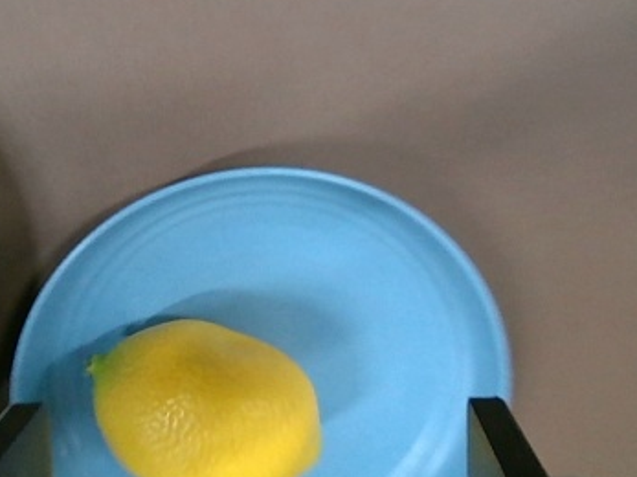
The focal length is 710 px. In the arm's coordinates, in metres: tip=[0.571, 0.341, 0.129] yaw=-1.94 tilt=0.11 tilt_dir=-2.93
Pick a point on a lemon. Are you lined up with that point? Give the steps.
Lemon: at (206, 413)
Where the gripper would land: (258, 230)
Gap right in the picture ≈ -0.020 m
Gap up in the picture ≈ -0.051 m
Picture right, in the arm's axes = (cos(yaw), sin(yaw)) = (cos(-1.94), sin(-1.94)) = (-0.361, -0.933)
Picture up, in the arm's axes = (-sin(yaw), cos(yaw)) = (0.933, -0.361)
Move = gap right · picture right + gap up · picture up = -0.020 · (-0.361, -0.933) + (-0.051) · (0.933, -0.361) = (-0.040, 0.037) m
Goal = tip + move = (0.571, 0.341) + (-0.040, 0.037) = (0.531, 0.378) m
Distance to move = √((-0.040)² + 0.037²) = 0.054 m
Lined up (within 0.02 m)? 0.054 ≥ 0.02, so no
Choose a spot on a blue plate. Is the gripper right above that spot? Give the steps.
Blue plate: at (305, 259)
Where the gripper would land: (258, 230)
Gap right in the picture ≈ 0.019 m
Gap up in the picture ≈ -0.013 m
Picture right, in the arm's axes = (cos(yaw), sin(yaw)) = (cos(-1.94), sin(-1.94)) = (-0.361, -0.933)
Picture up, in the arm's axes = (-sin(yaw), cos(yaw)) = (0.933, -0.361)
Move = gap right · picture right + gap up · picture up = 0.019 · (-0.361, -0.933) + (-0.013) · (0.933, -0.361) = (-0.019, -0.013) m
Goal = tip + move = (0.571, 0.341) + (-0.019, -0.013) = (0.552, 0.328) m
Distance to move = √((-0.019)² + (-0.013)²) = 0.023 m
Lined up (within 0.02 m)? 0.023 ≥ 0.02, so no
